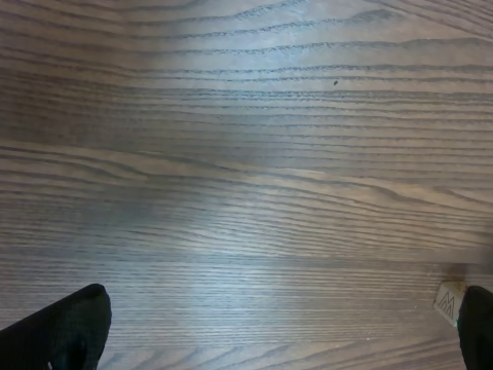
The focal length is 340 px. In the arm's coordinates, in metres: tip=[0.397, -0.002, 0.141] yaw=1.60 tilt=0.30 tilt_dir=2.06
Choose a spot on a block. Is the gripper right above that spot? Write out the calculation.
Block: at (450, 293)
Spot straight below the gripper: (221, 167)
Gap right in the image ≈ 0.209 m
Gap up in the image ≈ -0.136 m
Image right, in the arm's axes = (cos(yaw), sin(yaw)) = (cos(1.60), sin(1.60)) = (-0.029, 1.000)
Image up, in the arm's axes = (-sin(yaw), cos(yaw)) = (-1.000, -0.029)
Move = gap right * image right + gap up * image up = 0.209 * (-0.029, 1.000) + (-0.136) * (-1.000, -0.029) = (0.130, 0.213) m
New position = tip + move = (0.397, -0.002) + (0.130, 0.213) = (0.527, 0.211) m
Length of the move = sqrt(0.130^2 + 0.213^2) = 0.250 m
Lined up (within 0.02 m)? 0.250 >= 0.02, so no
